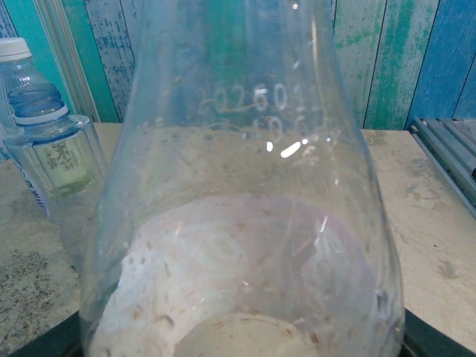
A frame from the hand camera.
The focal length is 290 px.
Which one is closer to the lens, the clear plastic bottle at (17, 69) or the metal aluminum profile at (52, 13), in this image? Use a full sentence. Measured from the camera, the closer of the clear plastic bottle at (17, 69) and the metal aluminum profile at (52, 13) is the clear plastic bottle.
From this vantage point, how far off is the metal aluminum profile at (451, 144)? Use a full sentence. The metal aluminum profile at (451, 144) sits 48.0 cm from the camera.
